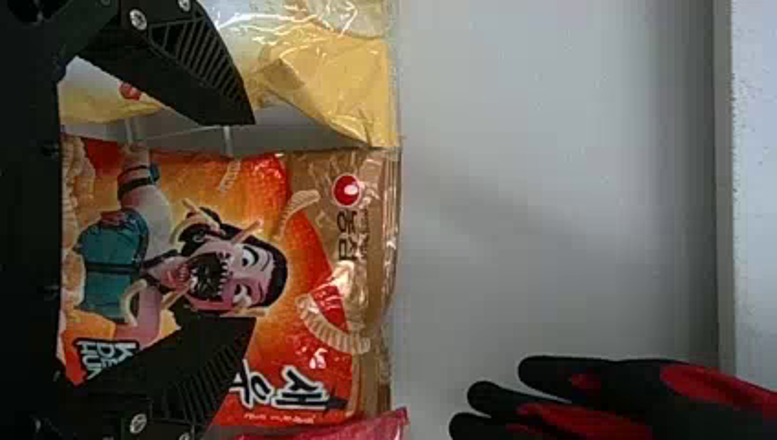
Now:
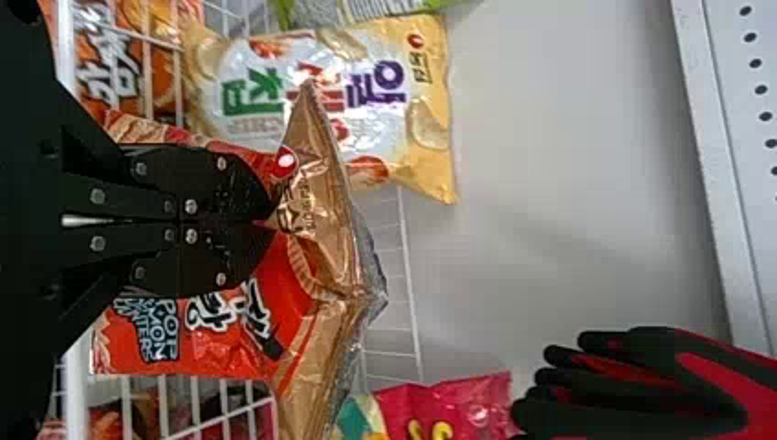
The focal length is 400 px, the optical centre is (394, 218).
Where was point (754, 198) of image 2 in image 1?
out of view
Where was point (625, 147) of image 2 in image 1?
[597, 63]
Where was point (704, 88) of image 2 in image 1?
out of view
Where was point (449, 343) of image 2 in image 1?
hidden
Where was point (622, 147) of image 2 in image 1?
[592, 63]
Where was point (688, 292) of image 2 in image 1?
[661, 286]
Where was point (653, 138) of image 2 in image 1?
[641, 51]
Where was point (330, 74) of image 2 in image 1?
out of view
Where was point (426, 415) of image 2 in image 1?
out of view
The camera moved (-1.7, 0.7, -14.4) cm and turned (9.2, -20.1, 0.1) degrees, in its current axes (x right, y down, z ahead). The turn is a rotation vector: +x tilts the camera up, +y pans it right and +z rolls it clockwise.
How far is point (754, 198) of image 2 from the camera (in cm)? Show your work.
Match in image 1: out of view, so can't triangulate
Estimated depth ≈ 23.3 cm
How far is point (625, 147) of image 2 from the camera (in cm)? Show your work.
Match in image 1: (597, 63)
Lens distortion: small
Without the rotation = (597, 63) rotated by (-9.2, 20.1, -0.1) degrees = (802, 99)
Disparity in x = 802 - 625 = 177 px
Pixels from centre = 802 - 394 = 408 px
Depth = (focal length · move right - pixels from centre · move ahead) / disparity = (400 · (-1.7) - 408 · (-14.4)) / 177 = (-680 - (-5875.2)) / 177 = 5195.2 / 177 = 29.4 cm
